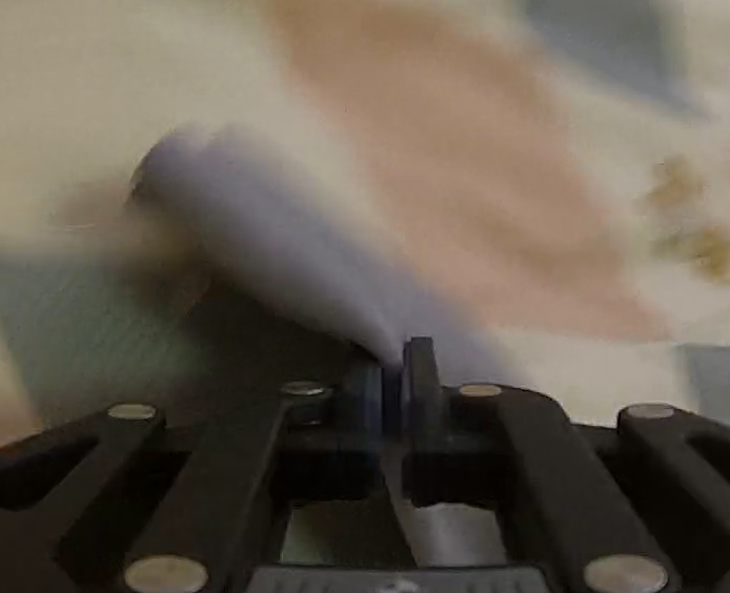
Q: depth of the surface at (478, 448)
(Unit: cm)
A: Estimated at 10.2cm.
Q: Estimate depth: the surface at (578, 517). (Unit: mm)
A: The camera is 74mm from the surface at (578, 517).
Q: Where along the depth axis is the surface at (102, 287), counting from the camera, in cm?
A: Around 18.9cm.
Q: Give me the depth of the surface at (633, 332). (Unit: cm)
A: I'd estimate 31.7cm.
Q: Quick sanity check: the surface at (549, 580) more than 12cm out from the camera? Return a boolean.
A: false
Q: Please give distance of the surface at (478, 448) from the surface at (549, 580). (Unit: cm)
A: Around 3.7cm.
